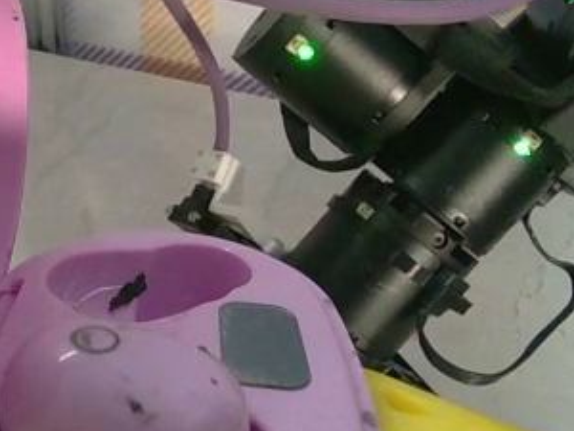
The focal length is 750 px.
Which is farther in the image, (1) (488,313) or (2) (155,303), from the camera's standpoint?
(1) (488,313)

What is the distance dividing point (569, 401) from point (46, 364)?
0.39 m

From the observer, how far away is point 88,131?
0.62m

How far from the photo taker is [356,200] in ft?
1.00

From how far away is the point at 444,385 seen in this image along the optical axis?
0.41 meters

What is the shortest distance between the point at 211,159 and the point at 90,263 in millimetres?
271

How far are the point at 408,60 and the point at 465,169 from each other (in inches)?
1.76

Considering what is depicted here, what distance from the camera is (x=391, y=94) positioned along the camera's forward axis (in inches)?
10.67

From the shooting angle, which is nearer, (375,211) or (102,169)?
(375,211)

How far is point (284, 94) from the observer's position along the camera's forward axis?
0.28 meters

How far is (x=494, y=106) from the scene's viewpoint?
0.28 m

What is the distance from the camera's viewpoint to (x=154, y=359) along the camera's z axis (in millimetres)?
61

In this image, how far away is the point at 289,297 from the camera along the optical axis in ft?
0.28

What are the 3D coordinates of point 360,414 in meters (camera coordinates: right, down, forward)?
(0.006, 0.017, 0.070)

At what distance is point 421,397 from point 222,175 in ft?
0.92

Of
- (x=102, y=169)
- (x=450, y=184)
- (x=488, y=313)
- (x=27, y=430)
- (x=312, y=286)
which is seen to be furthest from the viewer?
(x=102, y=169)

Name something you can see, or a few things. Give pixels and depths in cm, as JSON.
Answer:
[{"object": "well", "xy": [125, 290], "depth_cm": 9.3}]

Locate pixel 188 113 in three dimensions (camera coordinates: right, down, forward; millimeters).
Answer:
(-88, -90, 660)
